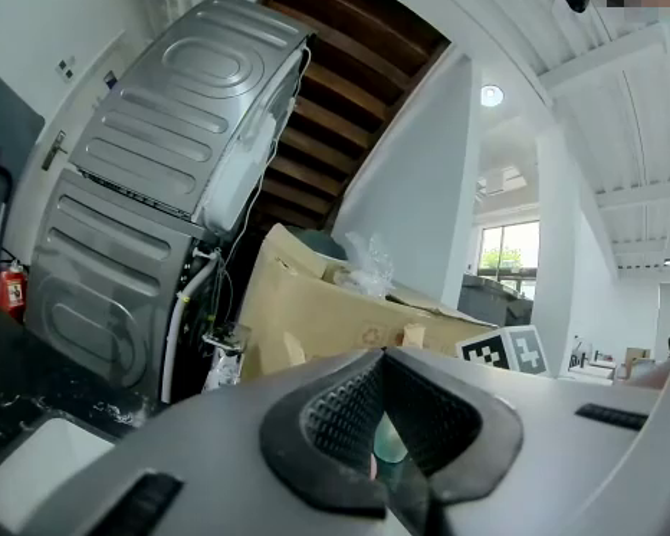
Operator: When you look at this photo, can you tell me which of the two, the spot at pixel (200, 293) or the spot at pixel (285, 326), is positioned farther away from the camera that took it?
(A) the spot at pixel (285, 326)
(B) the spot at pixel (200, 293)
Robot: (B) the spot at pixel (200, 293)
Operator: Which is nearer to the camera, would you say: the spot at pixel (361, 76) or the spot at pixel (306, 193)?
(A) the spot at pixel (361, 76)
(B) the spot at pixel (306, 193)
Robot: (A) the spot at pixel (361, 76)
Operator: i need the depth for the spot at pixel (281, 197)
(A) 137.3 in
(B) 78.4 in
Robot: (B) 78.4 in
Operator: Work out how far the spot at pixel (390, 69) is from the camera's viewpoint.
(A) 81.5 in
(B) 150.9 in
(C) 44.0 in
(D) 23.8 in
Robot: (C) 44.0 in
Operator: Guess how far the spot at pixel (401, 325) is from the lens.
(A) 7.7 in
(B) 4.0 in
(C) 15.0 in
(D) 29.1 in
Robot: (C) 15.0 in
